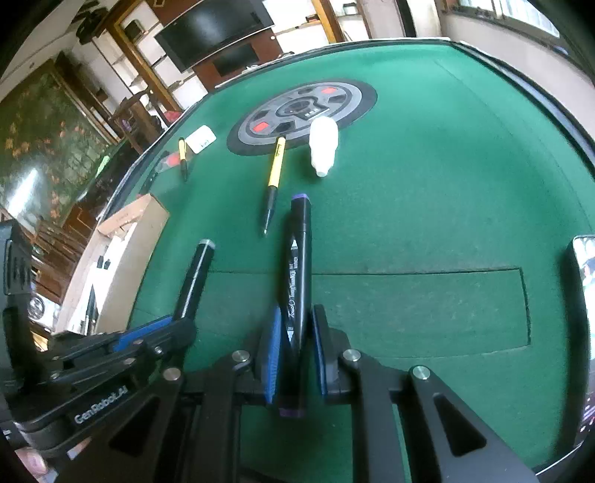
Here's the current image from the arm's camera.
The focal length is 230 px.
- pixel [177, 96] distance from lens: 218 centimetres
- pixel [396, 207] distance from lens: 15 centimetres
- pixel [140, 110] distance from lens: 99 centimetres
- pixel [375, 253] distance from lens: 14 centimetres
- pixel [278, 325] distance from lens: 10 centimetres
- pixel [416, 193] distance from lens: 15 centimetres
